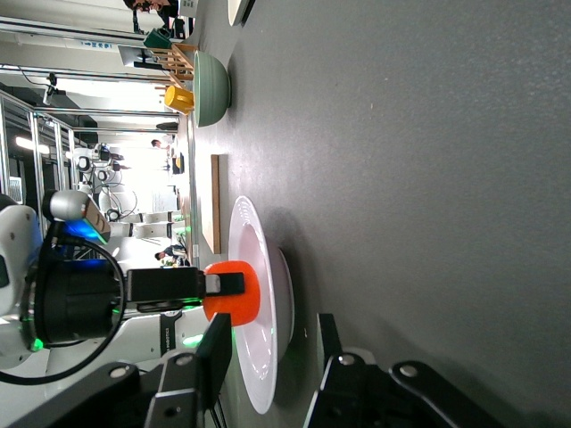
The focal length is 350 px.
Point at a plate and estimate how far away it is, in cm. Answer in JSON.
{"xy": [262, 341], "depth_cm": 38.5}
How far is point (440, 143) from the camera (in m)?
0.145
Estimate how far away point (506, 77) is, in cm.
11.6
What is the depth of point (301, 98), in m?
0.293
